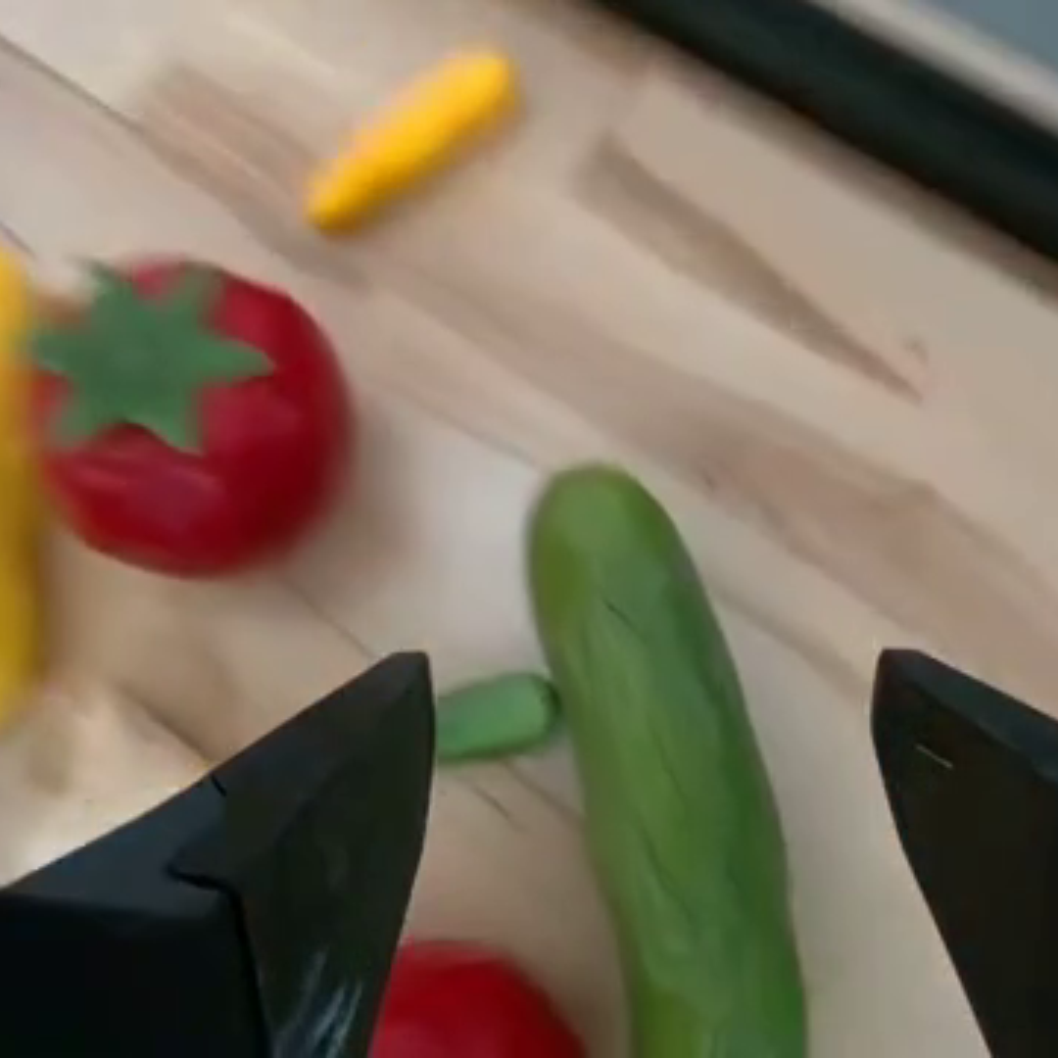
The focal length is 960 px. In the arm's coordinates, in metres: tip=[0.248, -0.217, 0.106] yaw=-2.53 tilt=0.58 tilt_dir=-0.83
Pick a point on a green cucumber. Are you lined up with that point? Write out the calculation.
Green cucumber: pixel (662, 733)
Spot straight below the gripper: (658, 719)
Offset right in the picture ≈ 0.000 m
Offset up in the picture ≈ -0.003 m
Picture right, in the arm's axes = (cos(yaw), sin(yaw)) = (cos(-2.53), sin(-2.53)) = (-0.819, -0.574)
Picture up, in the arm's axes = (-sin(yaw), cos(yaw)) = (0.574, -0.819)
Move = offset right × picture right + offset up × picture up = 0.000 × (-0.819, -0.574) + (-0.003) × (0.574, -0.819) = (-0.002, 0.002) m
New position = tip + move = (0.248, -0.217) + (-0.002, 0.002) = (0.246, -0.215) m
Length of the move = √((-0.002)² + 0.002²) = 0.003 m
Lined up (within 0.02 m)? 0.003 < 0.02, so yes
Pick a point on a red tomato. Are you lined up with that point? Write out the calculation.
Red tomato: pixel (189, 442)
Spot straight below the gripper: (658, 719)
Offset right in the picture ≈ -0.088 m
Offset up in the picture ≈ 0.051 m
Picture right, in the arm's axes = (cos(yaw), sin(yaw)) = (cos(-2.53), sin(-2.53)) = (-0.819, -0.574)
Picture up, in the arm's axes = (-sin(yaw), cos(yaw)) = (0.574, -0.819)
Move = offset right × picture right + offset up × picture up = -0.088 × (-0.819, -0.574) + 0.051 × (0.574, -0.819) = (0.101, 0.009) m
New position = tip + move = (0.248, -0.217) + (0.101, 0.009) = (0.349, -0.208) m
Length of the move = √(0.101² + 0.009²) = 0.101 m
Lined up (within 0.02 m)? 0.101 ≥ 0.02, so no
